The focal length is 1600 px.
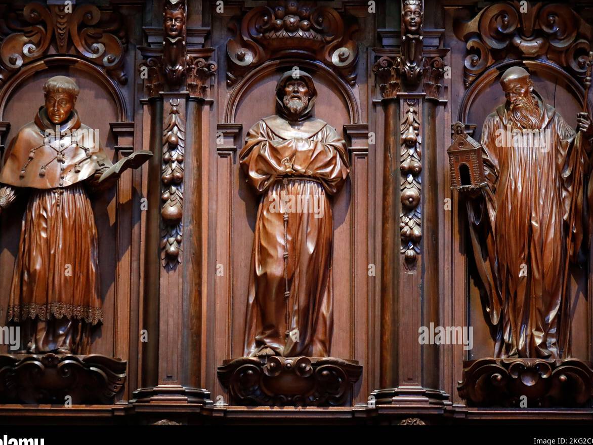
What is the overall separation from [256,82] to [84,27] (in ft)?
5.92

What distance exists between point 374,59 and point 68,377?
431 centimetres

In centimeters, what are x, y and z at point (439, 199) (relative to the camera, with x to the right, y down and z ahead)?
(140, -22, 1564)

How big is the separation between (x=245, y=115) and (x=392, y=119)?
4.82 feet

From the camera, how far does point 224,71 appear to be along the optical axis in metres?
15.9

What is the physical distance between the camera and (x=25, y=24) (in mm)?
16023

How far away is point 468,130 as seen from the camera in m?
15.8

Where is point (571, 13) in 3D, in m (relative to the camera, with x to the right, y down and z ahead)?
(2.75, -2.08, 16.02)

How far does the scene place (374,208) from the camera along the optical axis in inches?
614

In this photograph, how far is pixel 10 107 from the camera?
15918 mm

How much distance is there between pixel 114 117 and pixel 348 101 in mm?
2328

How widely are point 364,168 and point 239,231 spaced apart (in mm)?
1376

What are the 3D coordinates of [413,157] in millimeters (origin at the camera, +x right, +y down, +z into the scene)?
(1132, -631, 15487)

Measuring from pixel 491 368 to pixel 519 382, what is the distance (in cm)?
30

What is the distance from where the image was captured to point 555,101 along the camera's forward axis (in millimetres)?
15942

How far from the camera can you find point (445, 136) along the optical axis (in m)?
15.8

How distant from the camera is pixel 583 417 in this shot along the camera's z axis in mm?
15118

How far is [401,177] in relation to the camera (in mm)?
15463
